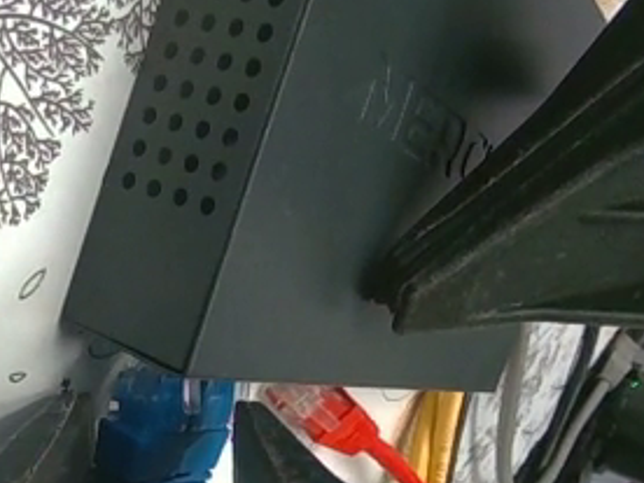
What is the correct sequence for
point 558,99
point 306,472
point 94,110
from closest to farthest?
point 306,472, point 94,110, point 558,99

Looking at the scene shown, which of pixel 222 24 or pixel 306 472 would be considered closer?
pixel 306 472

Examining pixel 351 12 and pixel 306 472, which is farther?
pixel 351 12

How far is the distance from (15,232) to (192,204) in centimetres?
2.5

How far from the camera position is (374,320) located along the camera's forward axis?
17.7 centimetres

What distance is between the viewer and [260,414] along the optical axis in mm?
131

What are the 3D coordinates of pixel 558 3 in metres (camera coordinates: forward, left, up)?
(0.210, -0.050, 0.050)

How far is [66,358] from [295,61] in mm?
58

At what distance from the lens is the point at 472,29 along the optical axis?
0.175m

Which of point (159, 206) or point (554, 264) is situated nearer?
point (159, 206)

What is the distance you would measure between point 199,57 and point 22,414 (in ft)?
0.197

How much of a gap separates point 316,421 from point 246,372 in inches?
2.66

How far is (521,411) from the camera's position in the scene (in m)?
0.411

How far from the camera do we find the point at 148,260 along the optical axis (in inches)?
5.16

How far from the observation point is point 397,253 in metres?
0.165

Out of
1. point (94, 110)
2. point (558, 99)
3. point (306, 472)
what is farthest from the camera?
point (558, 99)

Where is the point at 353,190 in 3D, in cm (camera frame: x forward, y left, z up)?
(15.3, -0.5, 0.8)

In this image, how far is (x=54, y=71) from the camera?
12.2cm

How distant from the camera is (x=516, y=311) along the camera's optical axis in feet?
0.572

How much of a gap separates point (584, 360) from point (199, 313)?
1.223 ft

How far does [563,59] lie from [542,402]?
246mm

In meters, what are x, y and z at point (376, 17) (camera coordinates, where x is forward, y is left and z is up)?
(0.143, -0.008, 0.033)

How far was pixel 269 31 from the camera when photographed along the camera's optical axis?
0.420 ft
